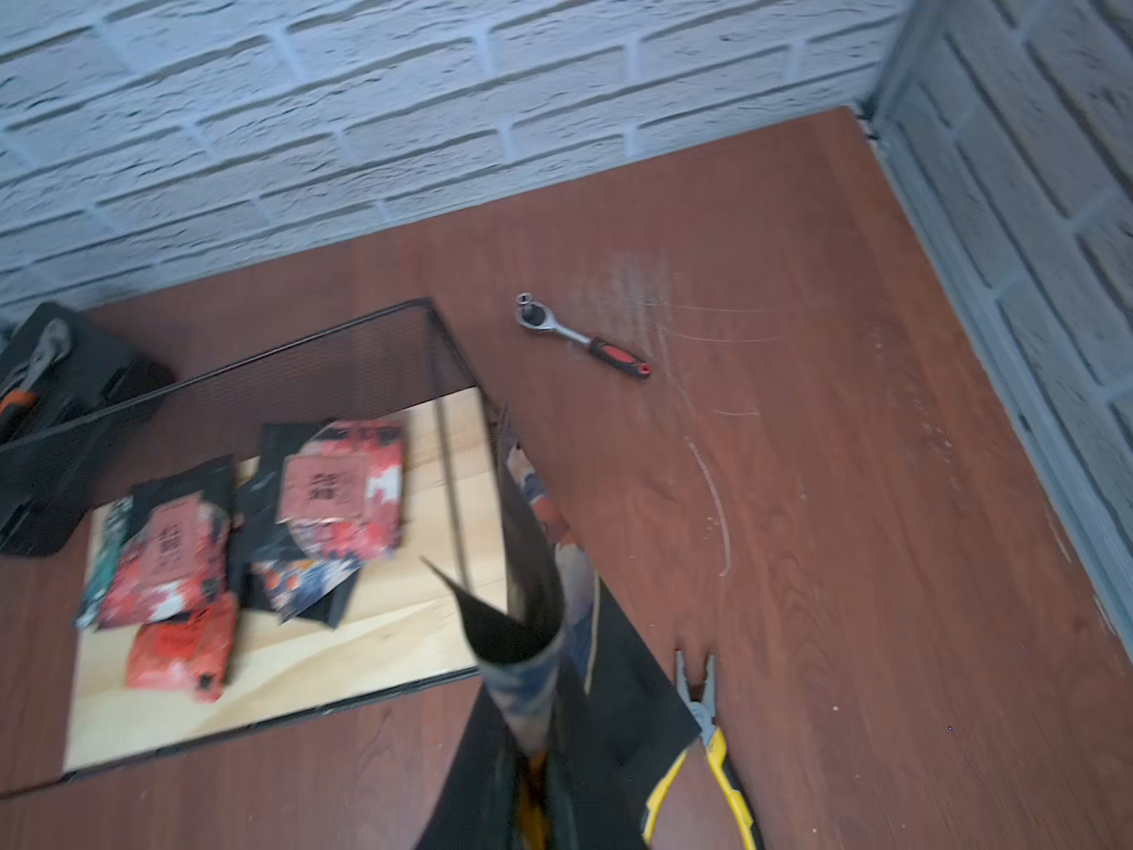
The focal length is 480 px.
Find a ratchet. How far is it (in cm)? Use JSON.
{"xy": [578, 338], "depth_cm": 48.4}
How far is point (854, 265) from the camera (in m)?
0.47
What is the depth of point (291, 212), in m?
0.58
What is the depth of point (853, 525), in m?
0.39
